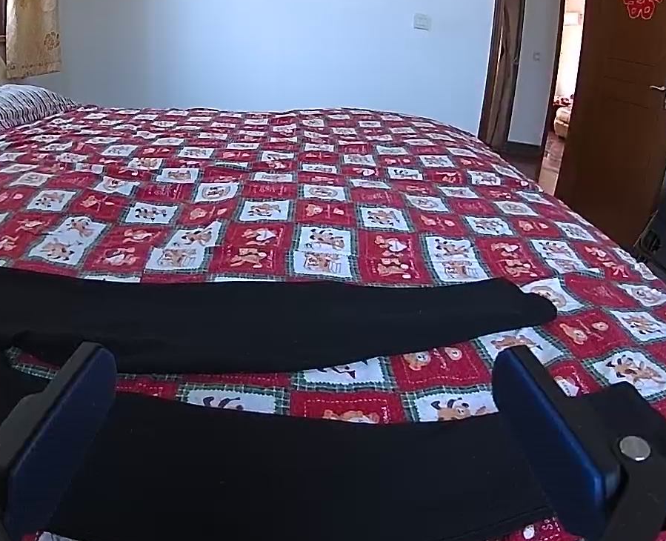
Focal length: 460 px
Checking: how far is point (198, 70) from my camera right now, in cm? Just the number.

226.0

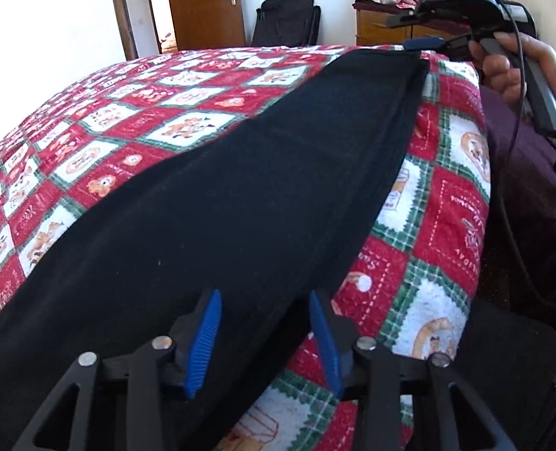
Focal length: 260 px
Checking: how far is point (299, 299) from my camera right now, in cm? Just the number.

12.4

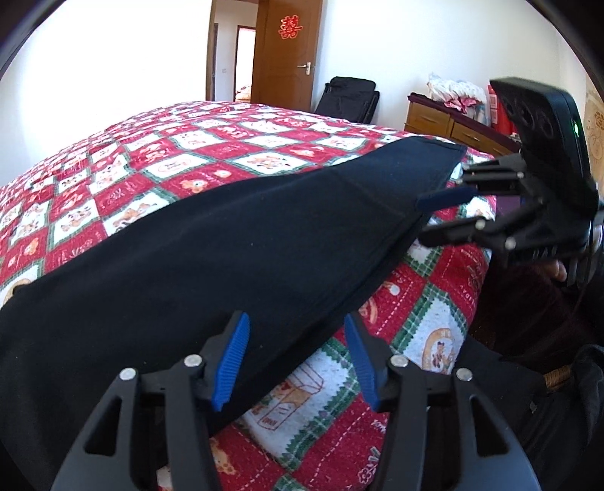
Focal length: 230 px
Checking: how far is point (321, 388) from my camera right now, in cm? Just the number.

11.5

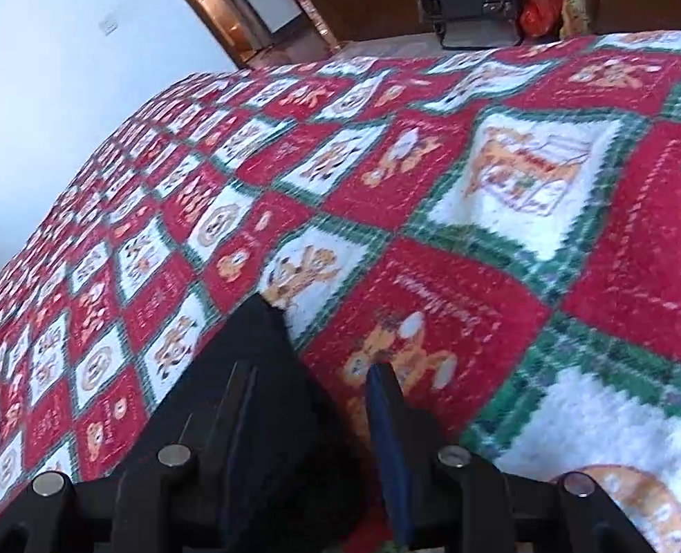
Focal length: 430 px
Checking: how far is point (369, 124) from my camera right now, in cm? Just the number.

33.4

